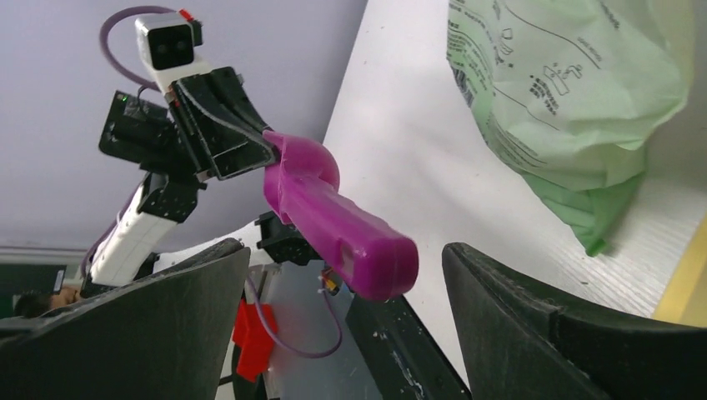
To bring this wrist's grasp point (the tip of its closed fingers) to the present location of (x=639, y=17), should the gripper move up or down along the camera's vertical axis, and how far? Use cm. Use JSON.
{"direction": "up", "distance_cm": 9.1}

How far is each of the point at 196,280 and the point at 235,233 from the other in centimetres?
52.9

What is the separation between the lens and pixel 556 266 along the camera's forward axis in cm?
30.9

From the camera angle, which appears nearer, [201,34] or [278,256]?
[201,34]

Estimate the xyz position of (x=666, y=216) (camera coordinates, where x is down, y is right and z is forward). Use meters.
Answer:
(0.012, 0.218, 0.245)

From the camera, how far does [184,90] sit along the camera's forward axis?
1.063 ft

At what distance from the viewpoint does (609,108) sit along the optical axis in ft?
0.578

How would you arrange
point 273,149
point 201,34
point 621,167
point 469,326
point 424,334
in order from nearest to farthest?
point 469,326, point 621,167, point 273,149, point 201,34, point 424,334

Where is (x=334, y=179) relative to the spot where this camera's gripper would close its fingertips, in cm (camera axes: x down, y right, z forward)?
(-3.0, -0.8, 8.6)

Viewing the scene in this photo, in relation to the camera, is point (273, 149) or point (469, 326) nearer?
point (469, 326)

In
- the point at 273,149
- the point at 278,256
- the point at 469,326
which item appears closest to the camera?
the point at 469,326

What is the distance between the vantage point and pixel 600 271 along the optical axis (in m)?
0.278

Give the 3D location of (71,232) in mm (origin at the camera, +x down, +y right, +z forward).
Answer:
(73, -600, 764)

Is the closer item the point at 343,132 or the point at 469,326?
the point at 469,326

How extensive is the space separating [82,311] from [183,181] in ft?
1.275

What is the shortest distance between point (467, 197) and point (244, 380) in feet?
3.423

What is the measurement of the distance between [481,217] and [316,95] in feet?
1.783

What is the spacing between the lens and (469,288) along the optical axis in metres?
0.116

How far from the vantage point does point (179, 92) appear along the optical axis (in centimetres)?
33.0

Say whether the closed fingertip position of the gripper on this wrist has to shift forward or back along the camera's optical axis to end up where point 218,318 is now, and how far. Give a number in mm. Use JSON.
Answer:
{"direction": "back", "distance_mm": 34}

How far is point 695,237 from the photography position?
170mm

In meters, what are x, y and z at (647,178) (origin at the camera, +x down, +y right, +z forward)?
(-0.014, 0.216, 0.258)

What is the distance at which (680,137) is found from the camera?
244mm

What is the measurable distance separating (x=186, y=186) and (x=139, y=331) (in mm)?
388

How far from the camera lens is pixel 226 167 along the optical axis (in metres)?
0.343

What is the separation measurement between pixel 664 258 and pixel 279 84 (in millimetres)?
708

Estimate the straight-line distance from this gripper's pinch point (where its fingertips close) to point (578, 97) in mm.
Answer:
152
